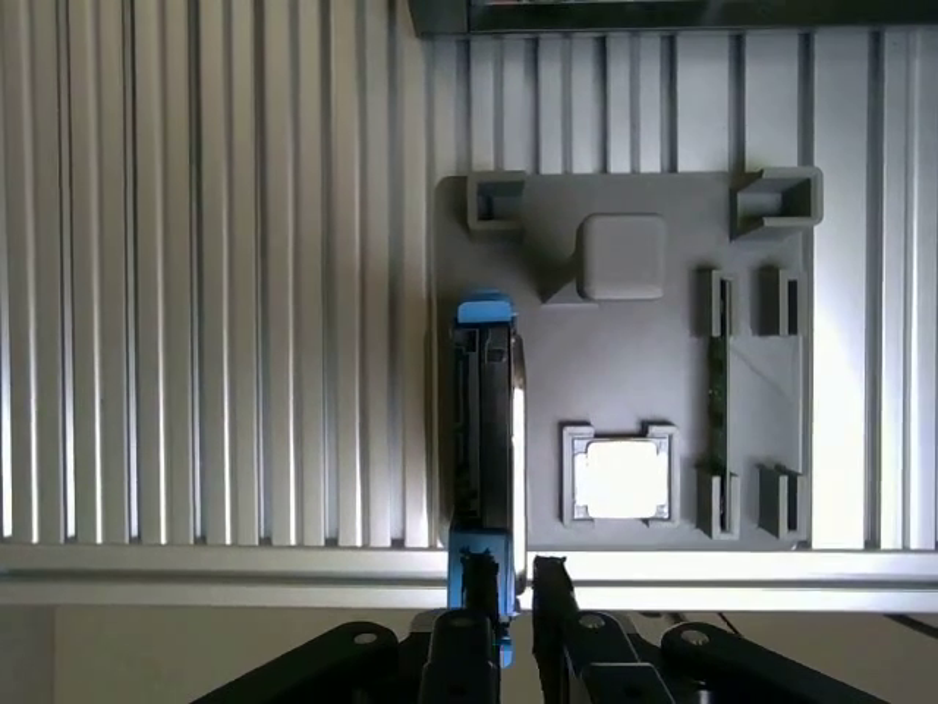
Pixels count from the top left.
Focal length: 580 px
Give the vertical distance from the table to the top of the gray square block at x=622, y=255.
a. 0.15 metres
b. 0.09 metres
a
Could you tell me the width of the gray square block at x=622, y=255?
0.03 metres.
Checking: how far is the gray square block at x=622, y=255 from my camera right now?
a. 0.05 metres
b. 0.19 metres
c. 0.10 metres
b
